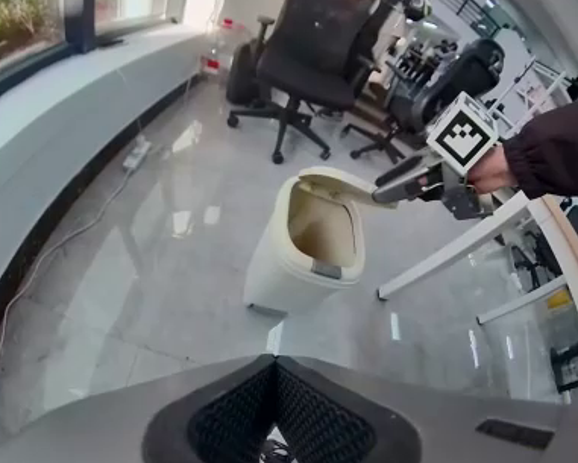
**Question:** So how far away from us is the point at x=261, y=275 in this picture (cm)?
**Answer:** 55.3 cm

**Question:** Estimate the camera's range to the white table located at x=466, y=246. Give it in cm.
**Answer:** 65.3 cm

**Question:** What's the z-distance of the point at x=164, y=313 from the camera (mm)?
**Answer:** 611 mm

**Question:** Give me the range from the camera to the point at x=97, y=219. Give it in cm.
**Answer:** 66.7 cm

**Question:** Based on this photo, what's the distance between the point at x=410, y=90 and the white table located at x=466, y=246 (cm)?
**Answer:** 124.6 cm

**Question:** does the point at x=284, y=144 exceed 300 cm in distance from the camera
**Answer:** No

